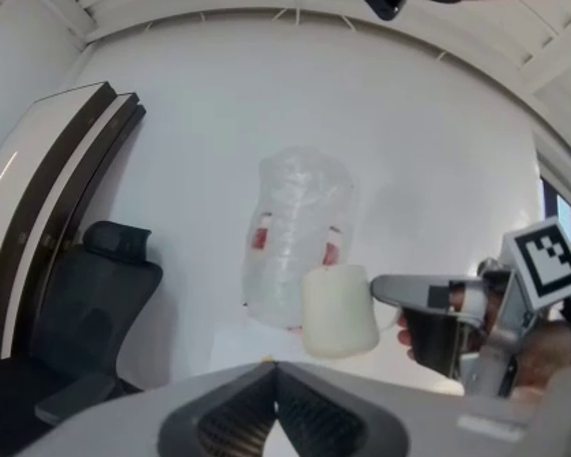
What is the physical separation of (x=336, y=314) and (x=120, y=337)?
751 millimetres

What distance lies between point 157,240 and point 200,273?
27.5 centimetres

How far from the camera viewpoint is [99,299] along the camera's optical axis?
22.29 inches

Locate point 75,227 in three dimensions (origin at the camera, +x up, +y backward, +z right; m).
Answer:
(0.044, -0.688, -0.966)

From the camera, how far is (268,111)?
0.99m

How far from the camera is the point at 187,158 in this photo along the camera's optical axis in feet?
3.11

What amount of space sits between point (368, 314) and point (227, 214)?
80.3 centimetres

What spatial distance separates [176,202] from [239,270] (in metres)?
0.45

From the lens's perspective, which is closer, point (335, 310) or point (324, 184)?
point (335, 310)

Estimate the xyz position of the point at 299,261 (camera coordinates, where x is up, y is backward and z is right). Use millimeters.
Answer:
(-77, -481, 35)

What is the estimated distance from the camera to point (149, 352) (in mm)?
790

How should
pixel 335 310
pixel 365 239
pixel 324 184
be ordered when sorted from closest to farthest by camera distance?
pixel 335 310 < pixel 324 184 < pixel 365 239

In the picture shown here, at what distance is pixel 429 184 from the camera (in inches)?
36.64

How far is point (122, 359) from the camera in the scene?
2.546ft

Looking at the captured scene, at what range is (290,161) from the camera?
515 mm

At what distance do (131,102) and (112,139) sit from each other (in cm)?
23.2

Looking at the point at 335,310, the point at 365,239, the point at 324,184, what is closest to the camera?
the point at 335,310

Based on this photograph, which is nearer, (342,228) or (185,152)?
(342,228)

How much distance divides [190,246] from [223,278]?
21.8 centimetres

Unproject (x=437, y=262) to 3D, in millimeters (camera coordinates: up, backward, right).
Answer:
(-139, -863, 723)

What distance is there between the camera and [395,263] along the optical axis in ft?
2.82

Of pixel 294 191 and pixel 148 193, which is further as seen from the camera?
pixel 148 193

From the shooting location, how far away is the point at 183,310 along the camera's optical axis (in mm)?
830
